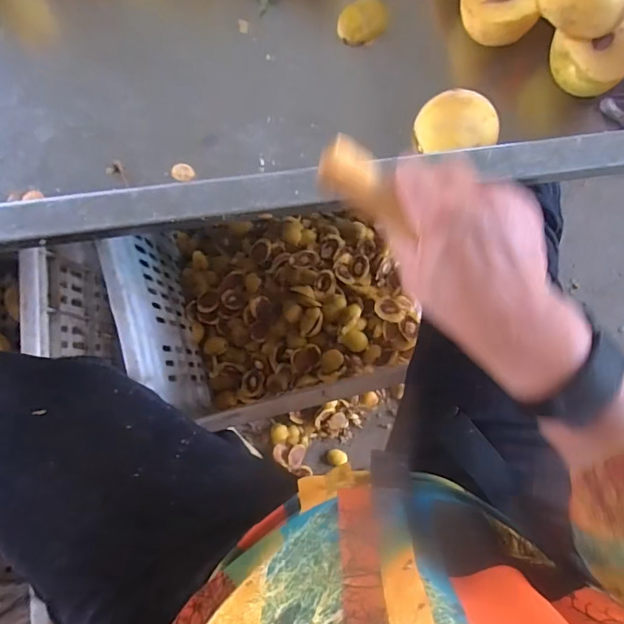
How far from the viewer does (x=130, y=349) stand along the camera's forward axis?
0.519m

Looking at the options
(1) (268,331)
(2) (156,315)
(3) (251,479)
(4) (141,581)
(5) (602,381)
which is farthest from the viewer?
(1) (268,331)

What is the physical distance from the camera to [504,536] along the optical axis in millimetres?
293

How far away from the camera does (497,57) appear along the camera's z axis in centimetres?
41.8

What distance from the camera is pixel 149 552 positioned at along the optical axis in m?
0.359

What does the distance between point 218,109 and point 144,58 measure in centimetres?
7.1

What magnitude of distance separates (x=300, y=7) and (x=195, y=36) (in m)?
0.088

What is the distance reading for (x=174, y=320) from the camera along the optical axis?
0.629 m

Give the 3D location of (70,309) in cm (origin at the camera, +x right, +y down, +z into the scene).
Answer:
(-27.8, 0.6, 61.8)

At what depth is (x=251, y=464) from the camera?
1.379 feet

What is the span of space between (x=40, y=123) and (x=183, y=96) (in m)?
0.109

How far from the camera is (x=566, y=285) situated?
0.731m

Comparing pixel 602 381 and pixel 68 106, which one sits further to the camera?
pixel 68 106

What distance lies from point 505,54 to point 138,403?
433mm

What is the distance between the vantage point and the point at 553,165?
0.334m

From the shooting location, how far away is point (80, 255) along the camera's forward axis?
64.3 centimetres

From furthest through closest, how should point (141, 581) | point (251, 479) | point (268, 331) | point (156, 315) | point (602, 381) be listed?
point (268, 331), point (156, 315), point (251, 479), point (141, 581), point (602, 381)

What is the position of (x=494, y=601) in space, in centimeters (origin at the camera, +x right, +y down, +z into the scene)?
(9.5, 15.1, 21.4)

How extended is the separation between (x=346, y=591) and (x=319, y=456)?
19.96 inches

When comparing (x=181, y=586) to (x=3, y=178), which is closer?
(x=181, y=586)

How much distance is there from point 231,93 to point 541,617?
1.372 ft

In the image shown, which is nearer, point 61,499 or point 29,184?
point 61,499

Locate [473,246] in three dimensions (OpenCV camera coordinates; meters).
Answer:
(0.080, -0.030, 0.224)
